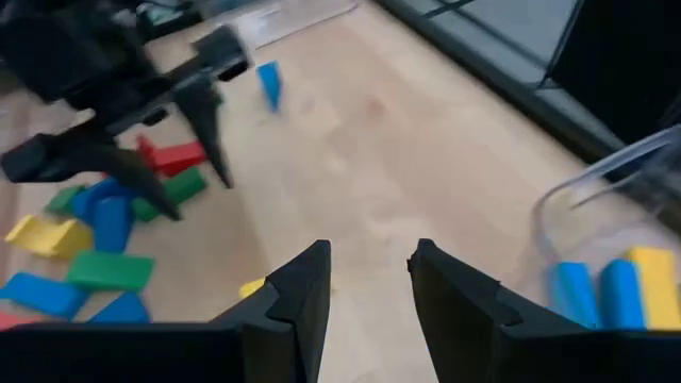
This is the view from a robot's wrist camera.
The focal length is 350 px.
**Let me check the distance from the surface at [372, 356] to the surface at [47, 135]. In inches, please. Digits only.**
10.7

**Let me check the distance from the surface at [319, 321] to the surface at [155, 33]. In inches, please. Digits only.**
25.7

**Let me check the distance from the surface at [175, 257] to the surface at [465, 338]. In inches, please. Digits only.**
12.2

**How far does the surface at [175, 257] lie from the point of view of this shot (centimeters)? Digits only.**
31.9

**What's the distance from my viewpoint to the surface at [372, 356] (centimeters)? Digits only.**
24.7

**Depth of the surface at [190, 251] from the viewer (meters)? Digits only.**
0.321

